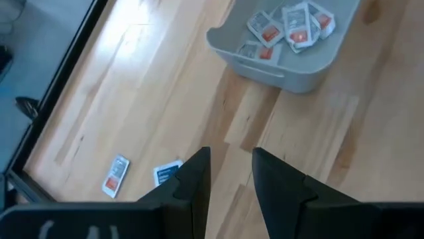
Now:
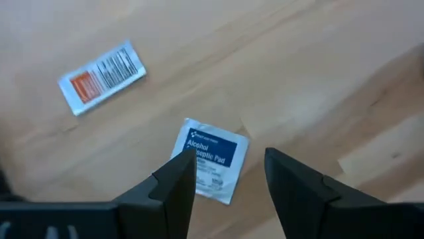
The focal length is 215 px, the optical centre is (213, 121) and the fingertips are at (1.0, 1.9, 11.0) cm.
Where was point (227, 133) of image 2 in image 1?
[172, 163]
